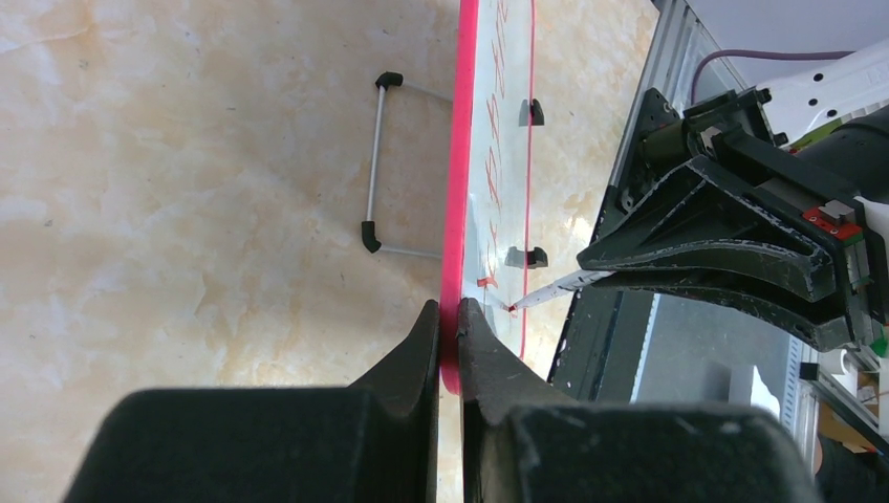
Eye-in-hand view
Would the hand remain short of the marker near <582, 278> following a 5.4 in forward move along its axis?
no

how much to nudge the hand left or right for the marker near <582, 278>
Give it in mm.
Best guess: 77 mm to the right.

